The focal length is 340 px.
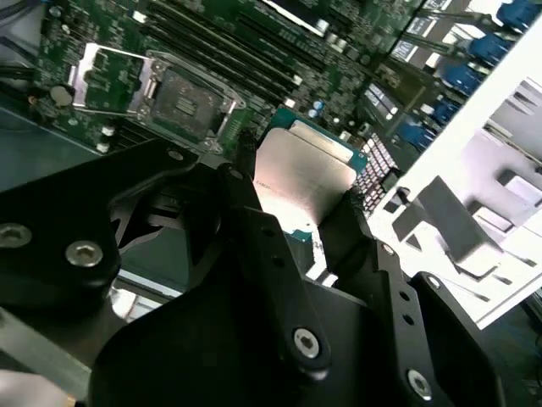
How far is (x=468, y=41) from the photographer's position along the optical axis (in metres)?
0.203

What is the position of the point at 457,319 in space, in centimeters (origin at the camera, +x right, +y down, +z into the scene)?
(5.4, 3.3, 9.5)

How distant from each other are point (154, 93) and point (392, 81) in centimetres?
22.1

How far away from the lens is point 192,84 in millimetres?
325

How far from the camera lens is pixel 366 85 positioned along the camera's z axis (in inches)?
12.59

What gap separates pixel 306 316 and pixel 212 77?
0.298m

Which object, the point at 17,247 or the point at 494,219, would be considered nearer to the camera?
the point at 17,247

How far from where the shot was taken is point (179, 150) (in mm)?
110

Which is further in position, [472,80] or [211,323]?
[472,80]

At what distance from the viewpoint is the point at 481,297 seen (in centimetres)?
48.9

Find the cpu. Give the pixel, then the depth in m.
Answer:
(301,178), 0.146 m

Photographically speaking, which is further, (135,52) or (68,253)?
(135,52)

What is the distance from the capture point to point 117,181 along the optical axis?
0.085 meters

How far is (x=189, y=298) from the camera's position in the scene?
70 mm

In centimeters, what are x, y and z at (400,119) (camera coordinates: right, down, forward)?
(8.9, -5.6, 22.8)

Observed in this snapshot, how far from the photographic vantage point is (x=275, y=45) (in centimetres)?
30.5

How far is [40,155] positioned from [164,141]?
29.0 cm

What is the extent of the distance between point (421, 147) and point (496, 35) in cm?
7.2
